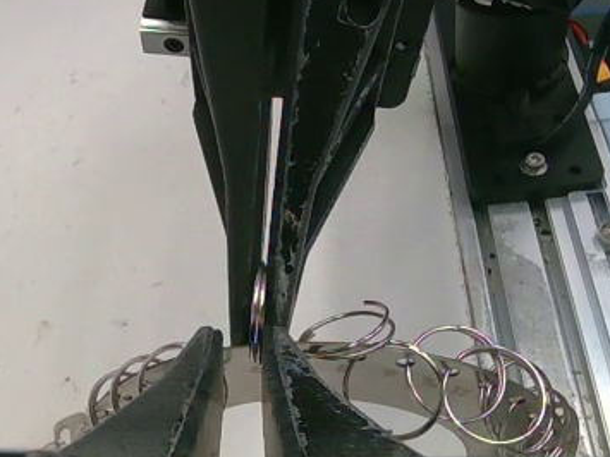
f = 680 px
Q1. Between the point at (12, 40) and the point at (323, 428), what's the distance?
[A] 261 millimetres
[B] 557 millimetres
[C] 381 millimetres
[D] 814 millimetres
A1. [B] 557 millimetres

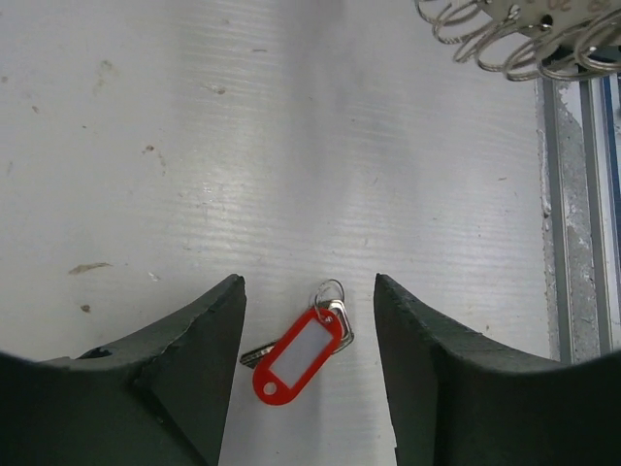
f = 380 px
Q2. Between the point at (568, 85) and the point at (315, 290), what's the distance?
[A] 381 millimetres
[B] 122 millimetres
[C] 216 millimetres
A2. [C] 216 millimetres

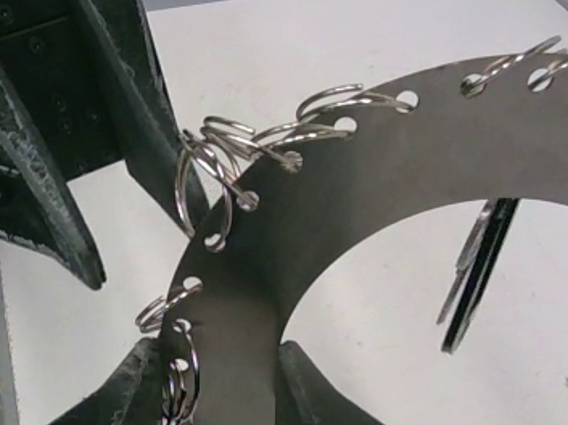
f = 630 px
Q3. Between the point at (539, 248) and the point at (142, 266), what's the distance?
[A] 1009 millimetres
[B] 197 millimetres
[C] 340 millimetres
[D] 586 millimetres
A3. [C] 340 millimetres

